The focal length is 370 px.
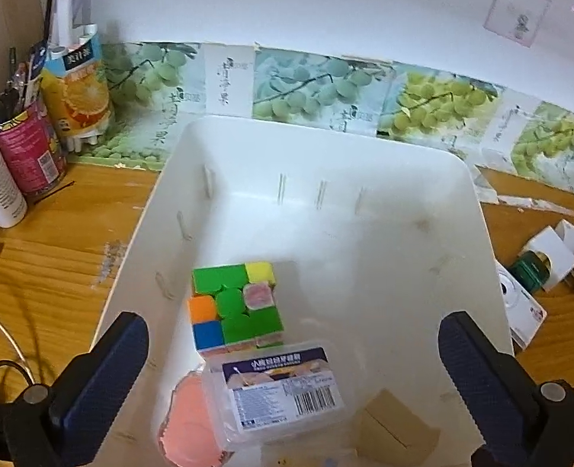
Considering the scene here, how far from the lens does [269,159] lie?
31.6 cm

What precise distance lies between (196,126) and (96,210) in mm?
140

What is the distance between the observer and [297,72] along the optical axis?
37.8 cm

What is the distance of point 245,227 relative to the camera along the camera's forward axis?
32.9cm

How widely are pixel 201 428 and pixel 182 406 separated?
2.0 cm

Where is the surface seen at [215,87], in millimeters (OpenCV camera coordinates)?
(-85, -172, 401)

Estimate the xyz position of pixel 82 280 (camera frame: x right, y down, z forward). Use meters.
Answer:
(-0.178, 0.043, 0.280)

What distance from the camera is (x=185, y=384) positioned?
0.227 meters

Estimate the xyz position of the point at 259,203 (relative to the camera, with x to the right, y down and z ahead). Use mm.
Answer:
(-27, -29, 347)

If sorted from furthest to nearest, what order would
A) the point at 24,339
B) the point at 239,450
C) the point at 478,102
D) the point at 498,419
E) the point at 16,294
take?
the point at 478,102
the point at 16,294
the point at 24,339
the point at 239,450
the point at 498,419

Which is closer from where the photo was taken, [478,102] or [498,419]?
[498,419]

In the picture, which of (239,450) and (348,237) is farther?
(348,237)

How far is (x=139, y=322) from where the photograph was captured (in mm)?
102

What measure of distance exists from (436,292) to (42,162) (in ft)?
1.321

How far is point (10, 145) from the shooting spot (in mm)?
267

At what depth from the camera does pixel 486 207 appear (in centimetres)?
37.9

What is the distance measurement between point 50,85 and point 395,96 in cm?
38.4

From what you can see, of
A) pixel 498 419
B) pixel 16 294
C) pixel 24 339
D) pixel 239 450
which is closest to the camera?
pixel 498 419

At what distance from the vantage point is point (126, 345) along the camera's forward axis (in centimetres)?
9.3

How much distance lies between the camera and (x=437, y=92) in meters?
0.384

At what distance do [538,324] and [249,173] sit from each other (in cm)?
30.6

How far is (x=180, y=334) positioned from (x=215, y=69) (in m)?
0.289

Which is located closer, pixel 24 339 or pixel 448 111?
pixel 24 339
